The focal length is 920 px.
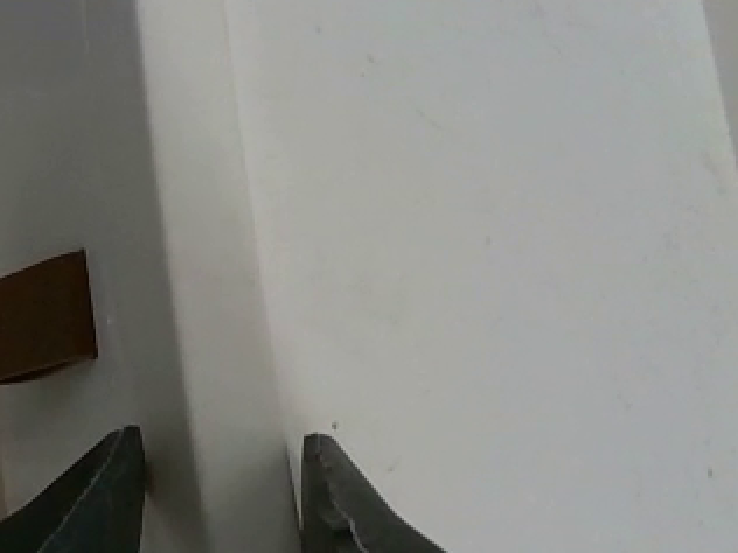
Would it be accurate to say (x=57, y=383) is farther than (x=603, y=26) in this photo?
No

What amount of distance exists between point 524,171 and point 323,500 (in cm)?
16.7

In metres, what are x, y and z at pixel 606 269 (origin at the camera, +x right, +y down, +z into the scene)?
(0.067, -0.001, 0.273)

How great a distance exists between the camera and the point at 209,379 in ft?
0.450

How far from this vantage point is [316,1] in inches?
9.04

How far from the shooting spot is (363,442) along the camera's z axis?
20.7cm

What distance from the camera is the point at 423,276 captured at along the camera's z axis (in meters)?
0.232

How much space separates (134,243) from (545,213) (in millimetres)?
145

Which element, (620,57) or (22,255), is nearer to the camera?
(22,255)

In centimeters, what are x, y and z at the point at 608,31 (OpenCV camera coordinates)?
(7.2, -7.4, 29.7)

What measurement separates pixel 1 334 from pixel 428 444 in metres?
0.102

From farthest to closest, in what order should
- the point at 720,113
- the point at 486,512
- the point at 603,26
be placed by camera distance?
the point at 720,113
the point at 603,26
the point at 486,512

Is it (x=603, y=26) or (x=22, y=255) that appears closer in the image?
(x=22, y=255)

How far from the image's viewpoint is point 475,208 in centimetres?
24.8

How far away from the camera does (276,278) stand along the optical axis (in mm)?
203

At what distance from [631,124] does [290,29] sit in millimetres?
122

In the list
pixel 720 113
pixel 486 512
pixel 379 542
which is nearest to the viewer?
pixel 379 542

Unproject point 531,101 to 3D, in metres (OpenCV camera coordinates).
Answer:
(0.045, -0.049, 0.270)

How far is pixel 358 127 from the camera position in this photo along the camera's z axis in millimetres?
229

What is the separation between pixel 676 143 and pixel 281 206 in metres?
0.152

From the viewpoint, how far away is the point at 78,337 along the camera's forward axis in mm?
162

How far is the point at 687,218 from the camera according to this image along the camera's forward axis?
11.81 inches

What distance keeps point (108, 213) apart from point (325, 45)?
9.2 cm
